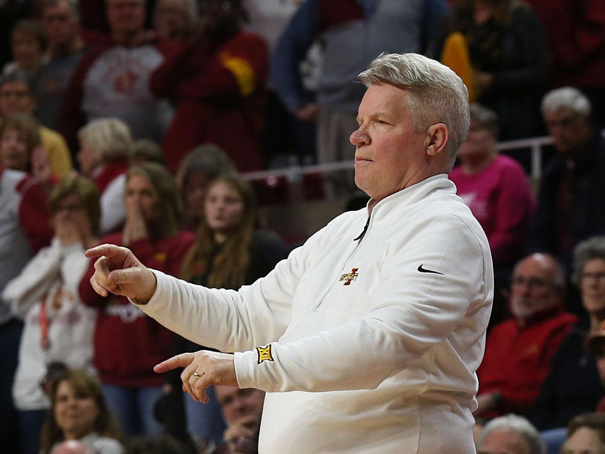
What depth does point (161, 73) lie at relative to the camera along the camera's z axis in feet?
53.1

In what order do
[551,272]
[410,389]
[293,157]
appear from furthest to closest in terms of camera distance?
[293,157] → [551,272] → [410,389]

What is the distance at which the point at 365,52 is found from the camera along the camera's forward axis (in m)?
15.6

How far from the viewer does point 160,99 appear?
16954mm

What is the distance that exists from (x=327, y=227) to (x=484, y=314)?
0.78 metres

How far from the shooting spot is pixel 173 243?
513 inches

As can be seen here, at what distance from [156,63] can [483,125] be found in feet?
12.3

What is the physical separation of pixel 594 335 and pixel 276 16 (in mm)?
7767

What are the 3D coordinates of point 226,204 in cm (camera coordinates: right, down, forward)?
(-38, -11, 1234)

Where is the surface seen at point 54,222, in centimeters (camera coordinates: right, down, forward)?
(-141, -2, 1388)

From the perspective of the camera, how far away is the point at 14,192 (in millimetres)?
14681

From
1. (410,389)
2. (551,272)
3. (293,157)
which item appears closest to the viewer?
(410,389)

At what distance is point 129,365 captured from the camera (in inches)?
505

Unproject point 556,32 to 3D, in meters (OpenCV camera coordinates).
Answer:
(1.62, -1.24, 15.63)

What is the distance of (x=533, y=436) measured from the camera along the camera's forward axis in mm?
10304

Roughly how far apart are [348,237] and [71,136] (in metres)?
11.7

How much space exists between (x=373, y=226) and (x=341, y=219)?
0.44 metres

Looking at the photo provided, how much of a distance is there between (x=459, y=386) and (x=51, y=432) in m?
6.85

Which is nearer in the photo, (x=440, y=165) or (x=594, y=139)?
(x=440, y=165)

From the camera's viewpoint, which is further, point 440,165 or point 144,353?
point 144,353

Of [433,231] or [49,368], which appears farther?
[49,368]

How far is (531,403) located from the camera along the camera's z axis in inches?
470

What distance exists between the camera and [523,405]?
39.2 ft
